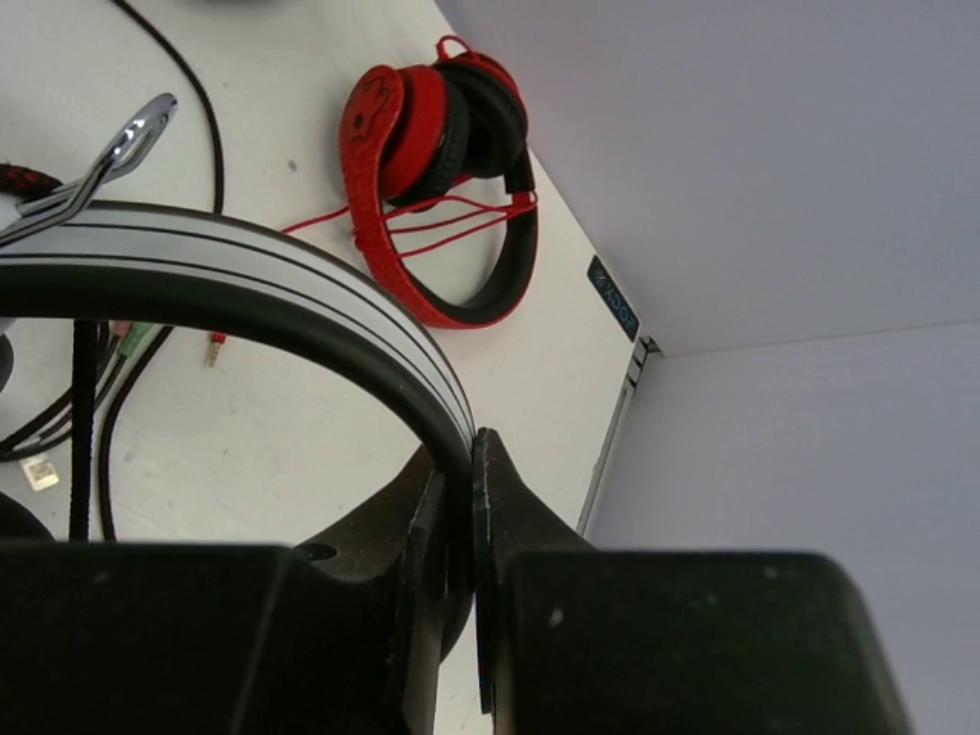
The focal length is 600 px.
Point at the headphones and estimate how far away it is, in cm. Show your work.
Position in the image: (423, 129)
Opposite edges: (427, 66), (452, 329)
Size in pixels = sqrt((452 - 427)^2 + (329 - 66)^2) = 264 px
Real size ≈ 16.4 cm
Depth = focal length * real size / size in pixels = 600 * 16.4 / 264 = 37.3 cm
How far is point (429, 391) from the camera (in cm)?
10.7
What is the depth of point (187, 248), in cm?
9.0
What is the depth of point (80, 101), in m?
0.29
